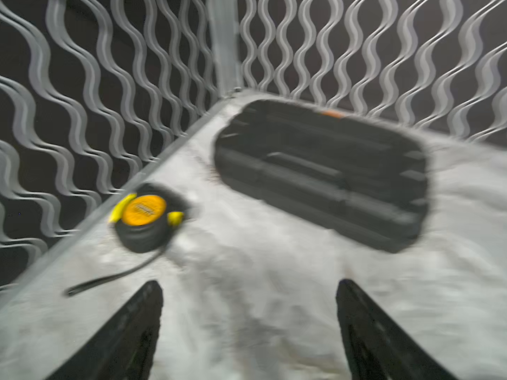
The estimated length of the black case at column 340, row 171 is 240 millimetres.
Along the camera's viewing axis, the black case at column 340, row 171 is 257 millimetres out.
